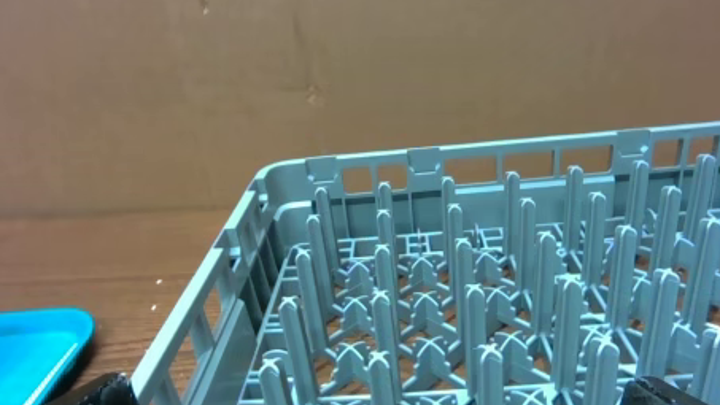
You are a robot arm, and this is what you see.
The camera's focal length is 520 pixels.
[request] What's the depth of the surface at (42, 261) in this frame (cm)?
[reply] 58.8 centimeters
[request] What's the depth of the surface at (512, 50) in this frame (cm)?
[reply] 54.8 centimeters
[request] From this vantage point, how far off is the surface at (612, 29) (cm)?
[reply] 52.8 centimeters
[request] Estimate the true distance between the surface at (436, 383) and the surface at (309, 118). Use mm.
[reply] 371 millimeters
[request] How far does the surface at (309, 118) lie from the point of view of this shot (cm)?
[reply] 60.7 centimeters
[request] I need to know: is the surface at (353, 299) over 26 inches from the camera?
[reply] no
